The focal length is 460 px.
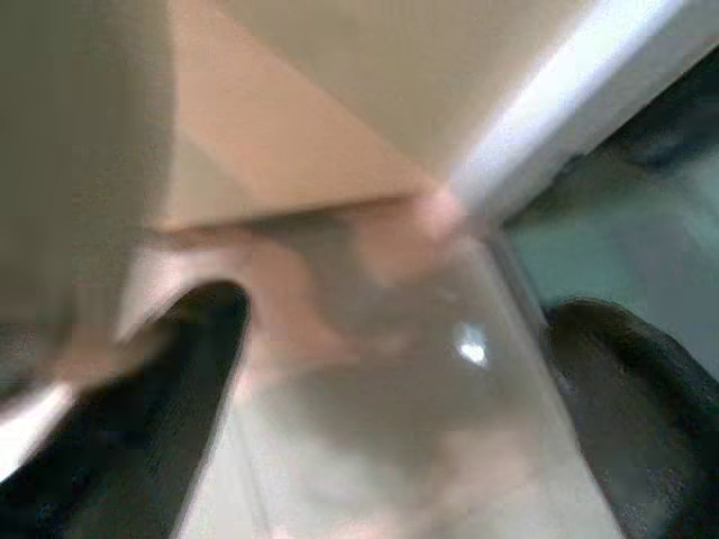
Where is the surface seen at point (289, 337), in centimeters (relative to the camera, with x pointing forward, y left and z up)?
(81.4, 12.2, -12.8)

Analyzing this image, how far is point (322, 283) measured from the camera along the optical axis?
84.1cm

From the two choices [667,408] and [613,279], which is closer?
[667,408]

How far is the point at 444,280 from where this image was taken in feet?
2.912

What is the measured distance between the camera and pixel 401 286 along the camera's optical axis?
86.6 cm

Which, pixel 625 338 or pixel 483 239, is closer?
pixel 625 338

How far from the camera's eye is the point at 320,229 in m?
0.859

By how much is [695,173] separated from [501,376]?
1.674ft

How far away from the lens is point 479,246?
933 millimetres

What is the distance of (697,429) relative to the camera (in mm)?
63

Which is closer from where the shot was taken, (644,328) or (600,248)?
(644,328)

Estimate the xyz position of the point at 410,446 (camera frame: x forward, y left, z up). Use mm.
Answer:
(818, -94, -324)

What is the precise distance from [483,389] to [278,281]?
1.418 ft

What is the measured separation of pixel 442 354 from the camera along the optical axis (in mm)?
855

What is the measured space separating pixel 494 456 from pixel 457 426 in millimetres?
88

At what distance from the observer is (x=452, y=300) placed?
0.880 meters

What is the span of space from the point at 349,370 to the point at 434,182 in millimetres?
398

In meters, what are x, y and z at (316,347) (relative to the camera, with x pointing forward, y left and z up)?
(0.821, 0.075, -0.147)

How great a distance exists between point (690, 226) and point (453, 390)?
52.3cm

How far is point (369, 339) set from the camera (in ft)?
2.753

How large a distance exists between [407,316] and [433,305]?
0.055m
